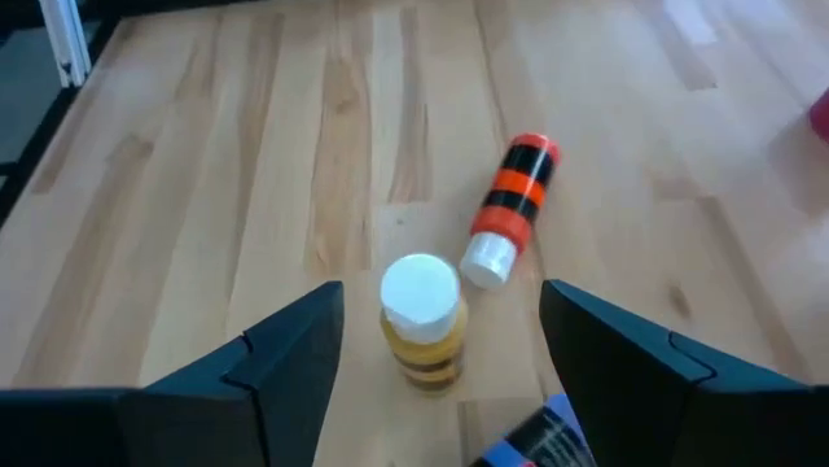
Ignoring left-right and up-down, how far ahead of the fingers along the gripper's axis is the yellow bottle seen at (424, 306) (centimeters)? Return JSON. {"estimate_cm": 2.7}
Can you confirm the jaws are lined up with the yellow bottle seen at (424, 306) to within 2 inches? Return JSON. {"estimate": true}
